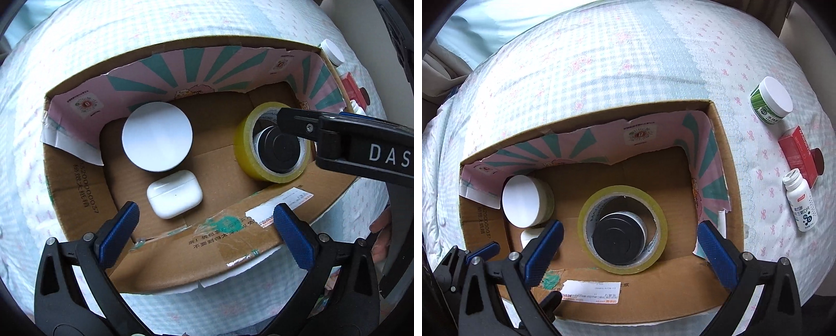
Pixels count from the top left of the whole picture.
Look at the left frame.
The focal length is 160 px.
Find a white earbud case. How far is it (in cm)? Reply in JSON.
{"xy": [175, 198], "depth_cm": 15.9}
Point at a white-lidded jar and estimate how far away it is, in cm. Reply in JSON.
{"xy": [157, 136], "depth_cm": 14.3}
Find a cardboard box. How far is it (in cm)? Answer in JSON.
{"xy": [233, 248], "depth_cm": 10.5}
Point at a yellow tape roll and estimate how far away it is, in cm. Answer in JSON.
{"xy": [246, 153], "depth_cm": 16.3}
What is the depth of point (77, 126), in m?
0.119
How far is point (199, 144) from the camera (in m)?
0.191
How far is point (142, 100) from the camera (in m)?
0.154
